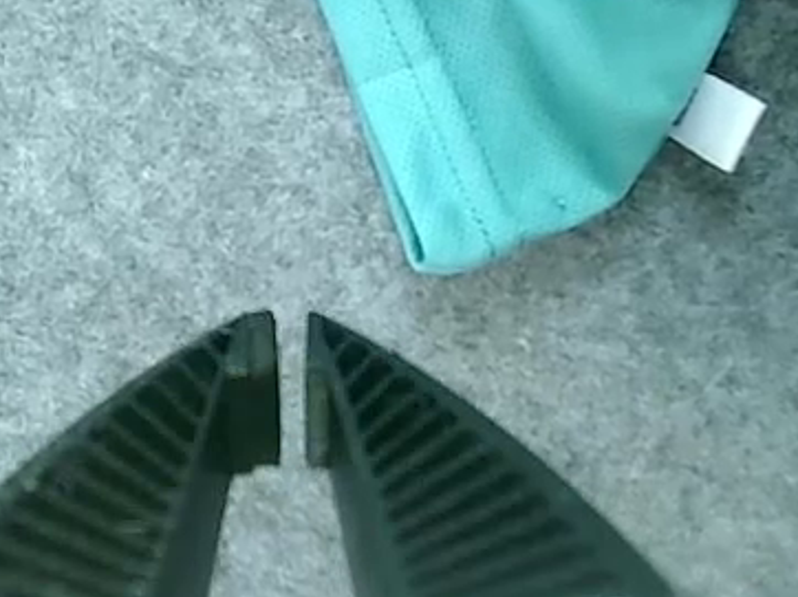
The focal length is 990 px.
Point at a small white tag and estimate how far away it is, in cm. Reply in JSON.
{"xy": [715, 126], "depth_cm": 17.5}
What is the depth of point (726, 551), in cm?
19.8
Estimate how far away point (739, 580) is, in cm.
19.8
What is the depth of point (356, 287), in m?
0.207
